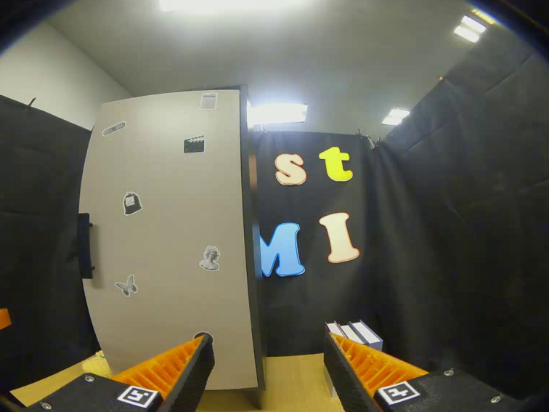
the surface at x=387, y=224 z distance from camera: 982 mm
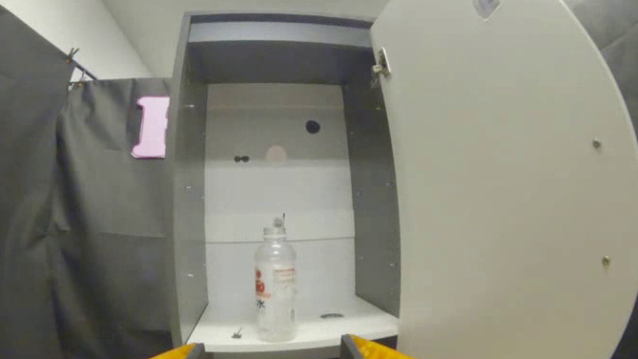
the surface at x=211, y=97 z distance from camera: 788 mm
